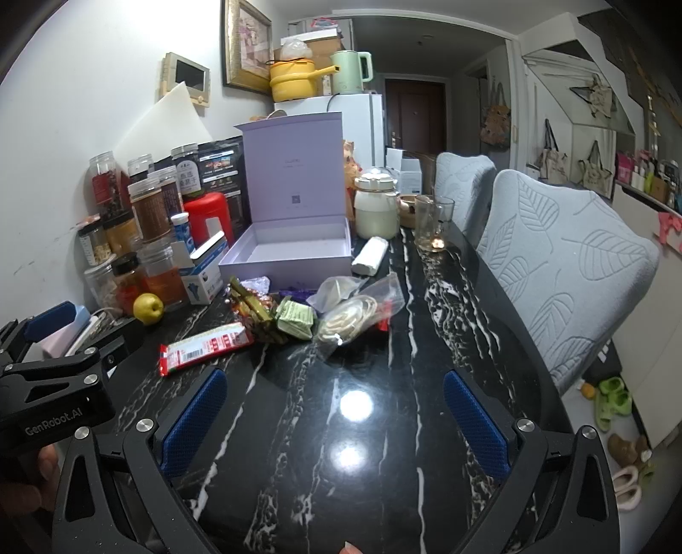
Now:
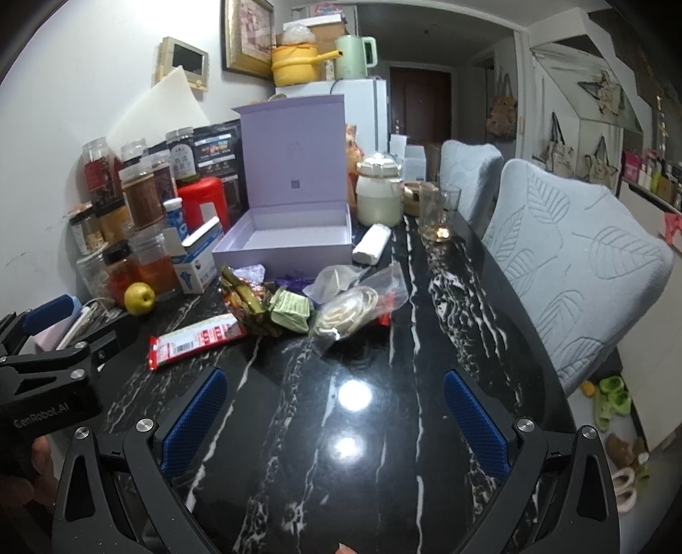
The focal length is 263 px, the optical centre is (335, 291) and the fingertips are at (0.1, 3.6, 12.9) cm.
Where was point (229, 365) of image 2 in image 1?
[237, 370]
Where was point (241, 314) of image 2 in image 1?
[250, 322]
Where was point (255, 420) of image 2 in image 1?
[263, 421]
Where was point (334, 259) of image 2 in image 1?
[334, 271]
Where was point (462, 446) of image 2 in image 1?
[460, 443]
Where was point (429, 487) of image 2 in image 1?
[429, 480]
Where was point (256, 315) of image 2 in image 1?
[264, 323]
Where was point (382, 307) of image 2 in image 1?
[381, 313]
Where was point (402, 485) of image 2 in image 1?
[403, 477]
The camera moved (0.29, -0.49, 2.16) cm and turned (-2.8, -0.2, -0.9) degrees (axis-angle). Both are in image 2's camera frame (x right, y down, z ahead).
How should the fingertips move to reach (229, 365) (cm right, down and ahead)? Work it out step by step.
Match in image 1: (237, 370)
Lens distortion: small
Corrected for the turn = (237, 370) rotated by (2.8, 0.2, 0.9) degrees = (238, 355)
Disparity in y = 355 - 365 = -10 px
Pixels from centre = 355 - 291 = 64 px
Depth = (focal length * move down - pixels from centre * move ahead) / disparity = (263 * (-0.49) - 64 * 2.16) / (-10) = (-128.87 - 138.24) / (-10) = -267.11 / (-10) = 26.7 cm
Right of the camera: about -11.8 cm
Down from the camera: about 8.2 cm
Offset = (right, down, depth) - fingertips = (-11.8, 8.2, 26.7) - (0.1, 3.6, 12.9) = (-11.9, 4.6, 13.8) cm
Between the fingers? no
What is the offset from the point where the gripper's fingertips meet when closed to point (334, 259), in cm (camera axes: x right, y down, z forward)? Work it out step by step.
Match in image 1: (334, 271)
Lens distortion: small
Corrected for the turn = (334, 271) rotated by (2.8, 0.2, 0.9) degrees = (335, 258)
Disparity in x = 335 - 334 = 1 px, too small to triangulate
Depth by eye: about 38.5 cm
Right of the camera = (x - centre x) * depth / focal length = (334 - 335) * 38.5 / 263 = -0.1 cm
Down from the camera = (y - centre y) * depth / focal length = (259 - 291) * 38.5 / 263 = -4.7 cm
Offset = (right, down, depth) - fingertips = (-0.1, -4.7, 38.5) - (0.1, 3.6, 12.9) = (-0.2, -8.3, 25.6) cm
Between the fingers? no
